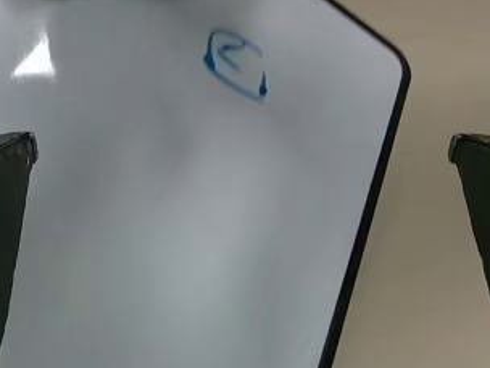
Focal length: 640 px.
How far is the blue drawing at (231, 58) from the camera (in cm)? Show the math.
Physical size ≈ 2.8 cm
Opposite edges: (206, 42), (267, 82)
Size in pixels = √((267 - 206)² + (82 - 42)²) = 73 px
Depth = focal length · physical size / size in pixels = 640 · 2.8 / 73 = 24.5 cm
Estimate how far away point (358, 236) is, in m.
0.230
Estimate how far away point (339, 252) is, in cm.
22.4
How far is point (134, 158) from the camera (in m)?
0.207
